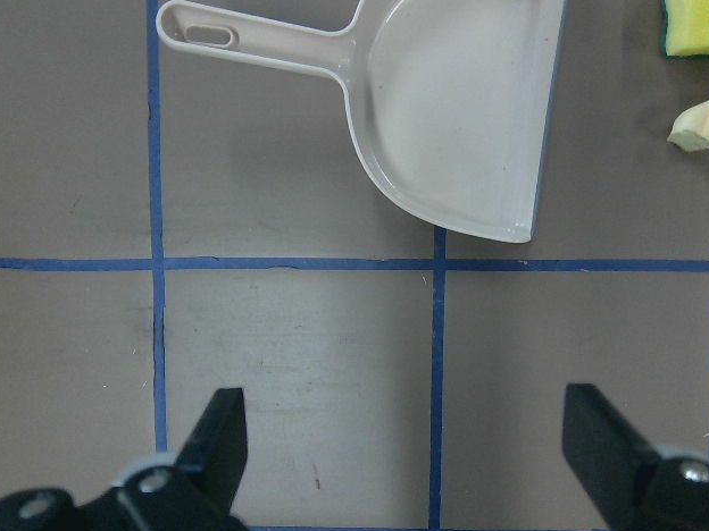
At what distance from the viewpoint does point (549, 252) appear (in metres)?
0.44

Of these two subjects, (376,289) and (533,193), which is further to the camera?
(376,289)

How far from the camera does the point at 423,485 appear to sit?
0.46m

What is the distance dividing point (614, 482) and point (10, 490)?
0.53m

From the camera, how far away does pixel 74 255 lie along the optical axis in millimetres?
456

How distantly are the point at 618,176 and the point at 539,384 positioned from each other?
186 millimetres

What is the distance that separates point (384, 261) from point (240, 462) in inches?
12.64

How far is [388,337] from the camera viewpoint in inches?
17.73

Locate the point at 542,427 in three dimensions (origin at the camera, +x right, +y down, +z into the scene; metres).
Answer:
(0.161, 0.138, 0.451)

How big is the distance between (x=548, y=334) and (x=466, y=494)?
15.6 centimetres

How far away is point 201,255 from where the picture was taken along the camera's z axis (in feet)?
1.48

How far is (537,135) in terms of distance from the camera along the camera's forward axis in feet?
1.34

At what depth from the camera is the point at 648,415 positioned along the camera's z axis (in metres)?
0.45

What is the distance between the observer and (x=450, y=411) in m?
0.45

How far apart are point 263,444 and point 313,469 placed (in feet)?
0.16

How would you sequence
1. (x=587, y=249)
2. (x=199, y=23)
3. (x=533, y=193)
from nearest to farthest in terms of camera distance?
1. (x=199, y=23)
2. (x=533, y=193)
3. (x=587, y=249)

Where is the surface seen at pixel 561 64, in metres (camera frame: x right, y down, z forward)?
(0.169, -0.165, 0.428)

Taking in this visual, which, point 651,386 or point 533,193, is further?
point 651,386

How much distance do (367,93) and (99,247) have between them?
0.852 ft

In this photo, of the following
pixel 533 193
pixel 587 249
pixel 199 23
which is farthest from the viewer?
pixel 587 249

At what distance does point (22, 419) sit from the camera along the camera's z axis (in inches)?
18.46

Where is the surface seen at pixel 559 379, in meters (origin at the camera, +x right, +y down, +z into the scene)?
(0.174, 0.097, 0.447)

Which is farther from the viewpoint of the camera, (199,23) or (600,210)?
(600,210)
